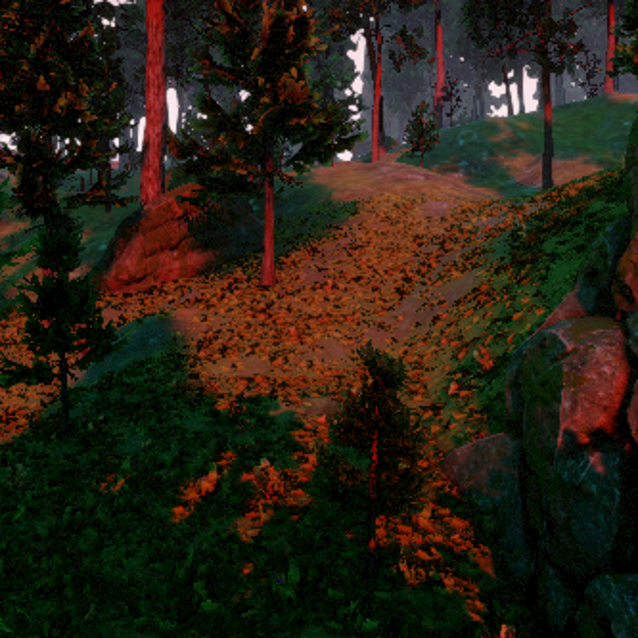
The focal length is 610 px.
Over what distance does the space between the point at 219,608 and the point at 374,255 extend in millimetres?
23169

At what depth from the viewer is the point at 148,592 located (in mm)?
10564

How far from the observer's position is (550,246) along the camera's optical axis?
18405mm

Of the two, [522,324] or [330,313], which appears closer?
[522,324]

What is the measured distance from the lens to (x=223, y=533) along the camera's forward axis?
11.7m

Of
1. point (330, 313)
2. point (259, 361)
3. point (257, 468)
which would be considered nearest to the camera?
point (257, 468)

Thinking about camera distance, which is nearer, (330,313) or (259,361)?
(259,361)

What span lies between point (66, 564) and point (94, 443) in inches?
235

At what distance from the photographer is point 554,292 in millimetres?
16325

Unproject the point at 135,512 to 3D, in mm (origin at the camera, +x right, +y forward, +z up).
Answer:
(-3810, 12807, -3861)

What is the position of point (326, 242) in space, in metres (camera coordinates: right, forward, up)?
(0.28, 33.79, 4.35)

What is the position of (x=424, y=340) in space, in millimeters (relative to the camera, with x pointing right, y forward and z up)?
(3453, 21805, -573)

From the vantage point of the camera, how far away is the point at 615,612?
29.3ft

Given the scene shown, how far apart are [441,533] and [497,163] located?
48596mm

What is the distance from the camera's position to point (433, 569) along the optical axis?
1117 cm

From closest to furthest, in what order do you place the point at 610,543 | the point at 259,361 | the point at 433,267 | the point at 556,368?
1. the point at 610,543
2. the point at 556,368
3. the point at 259,361
4. the point at 433,267

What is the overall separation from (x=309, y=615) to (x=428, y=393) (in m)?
9.56

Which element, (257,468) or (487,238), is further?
(487,238)

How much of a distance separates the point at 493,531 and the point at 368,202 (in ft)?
92.7

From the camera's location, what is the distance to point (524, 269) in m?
18.9

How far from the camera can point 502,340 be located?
56.2 ft

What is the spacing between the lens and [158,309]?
29840 mm

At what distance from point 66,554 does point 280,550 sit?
419 centimetres
